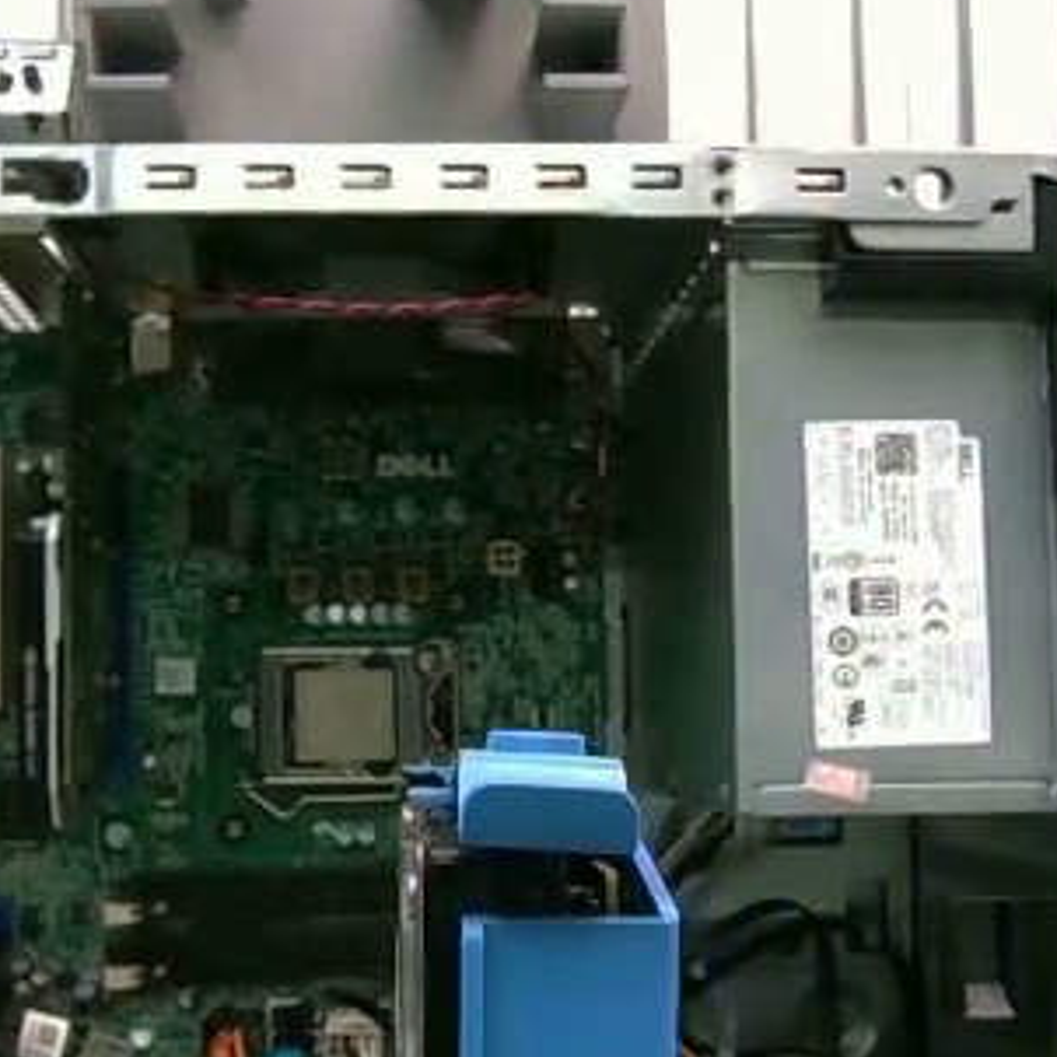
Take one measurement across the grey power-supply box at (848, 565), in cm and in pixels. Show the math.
True size ≈ 12.1 cm
Edge pixels: (848, 306), (848, 813)
Apparent size = 813 − 306 = 507 px
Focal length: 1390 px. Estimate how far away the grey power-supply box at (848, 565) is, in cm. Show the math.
Depth = focal length × true size / apparent size = 1390 × 12.1 / 507 = 33.2 cm
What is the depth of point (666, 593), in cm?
41.2
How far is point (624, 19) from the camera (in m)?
0.444
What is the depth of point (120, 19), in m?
0.443
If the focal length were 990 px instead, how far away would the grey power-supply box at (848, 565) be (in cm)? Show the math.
Depth = focal length × true size / apparent size = 990 × 12.1 / 507 = 23.6 cm
